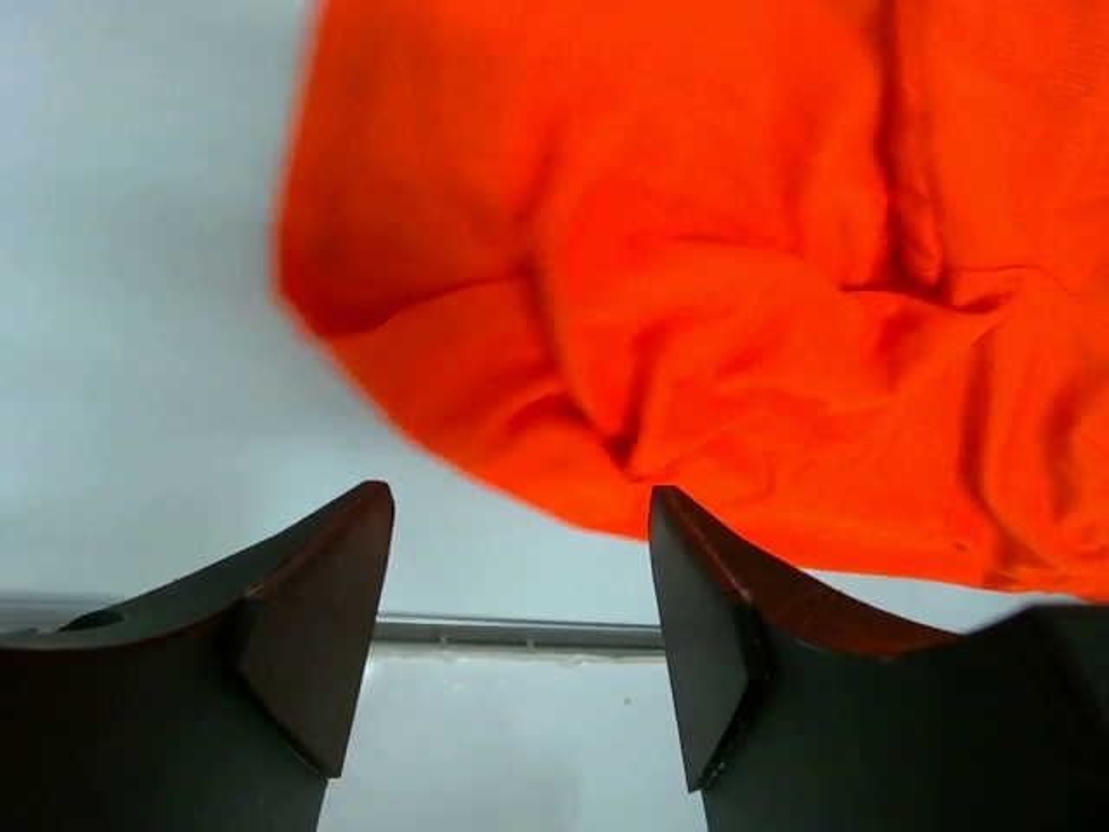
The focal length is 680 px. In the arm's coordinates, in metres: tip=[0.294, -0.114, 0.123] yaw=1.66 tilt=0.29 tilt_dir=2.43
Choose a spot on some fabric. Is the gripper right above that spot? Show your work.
Fabric: at (768, 259)
Spot straight below the gripper: (464, 282)
Offset right in the image ≈ 0.103 m
Offset up in the image ≈ 0.004 m
Image right, in the arm's axes = (cos(yaw), sin(yaw)) = (cos(1.66), sin(1.66)) = (-0.089, 0.996)
Image up, in the arm's axes = (-sin(yaw), cos(yaw)) = (-0.996, -0.089)
Move = offset right × image right + offset up × image up = 0.103 × (-0.089, 0.996) + 0.004 × (-0.996, -0.089) = (-0.013, 0.102) m
Target = tip + move = (0.294, -0.114) + (-0.013, 0.102) = (0.281, -0.012) m
Distance to move = √((-0.013)² + 0.102²) = 0.103 m
Lined up (within 0.02 m)? 0.103 ≥ 0.02, so no
